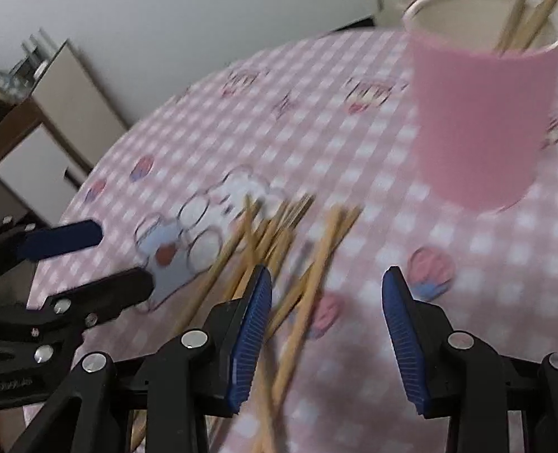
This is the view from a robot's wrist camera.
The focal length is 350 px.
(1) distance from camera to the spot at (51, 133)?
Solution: About 85.0 cm.
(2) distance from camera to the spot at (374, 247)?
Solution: About 19.4 cm.
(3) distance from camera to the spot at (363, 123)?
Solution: About 25.2 cm.
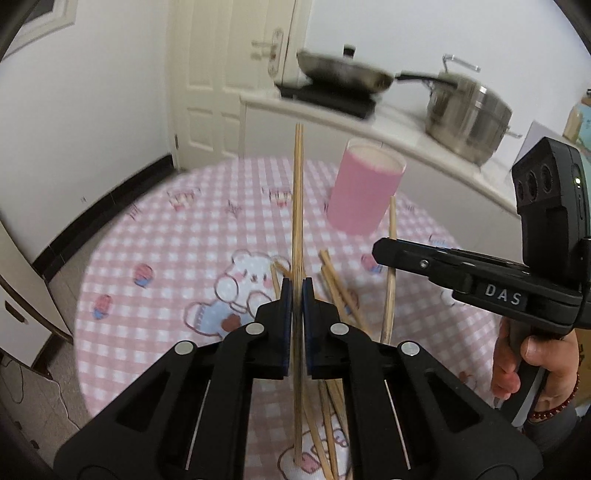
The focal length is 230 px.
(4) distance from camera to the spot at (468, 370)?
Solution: About 17.1 cm.
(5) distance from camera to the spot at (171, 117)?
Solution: About 131.2 cm.
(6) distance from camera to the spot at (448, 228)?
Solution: About 52.0 cm.
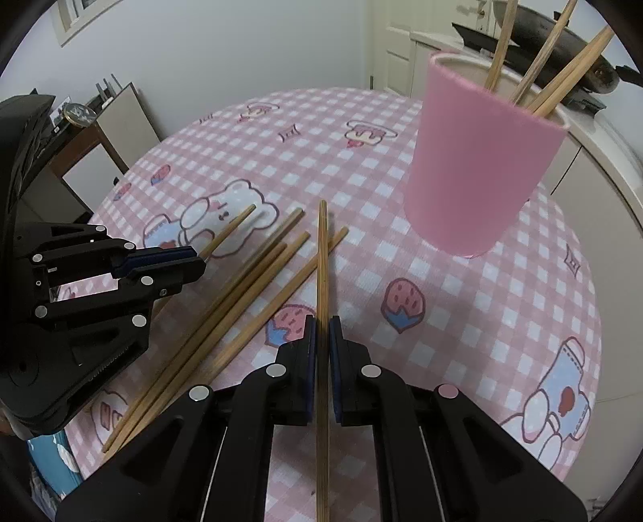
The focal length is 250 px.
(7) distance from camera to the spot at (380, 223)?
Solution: About 16.6 cm.
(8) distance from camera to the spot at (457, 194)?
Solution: About 11.1 cm.
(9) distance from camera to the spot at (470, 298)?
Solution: About 13.3 cm.
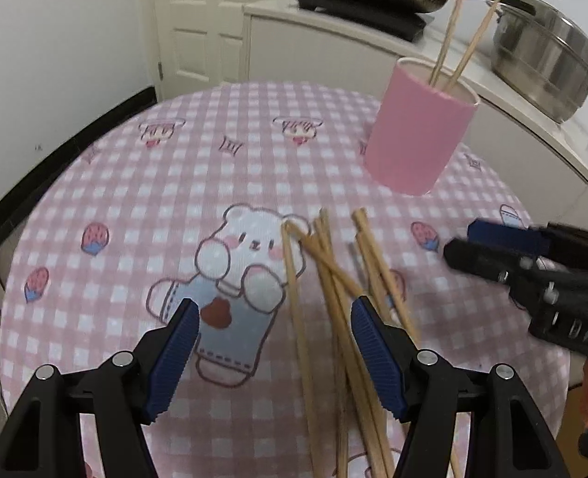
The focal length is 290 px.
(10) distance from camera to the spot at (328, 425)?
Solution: About 14.2 cm.
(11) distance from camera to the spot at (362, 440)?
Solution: About 13.8 cm.
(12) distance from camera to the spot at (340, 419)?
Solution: About 14.4 cm.
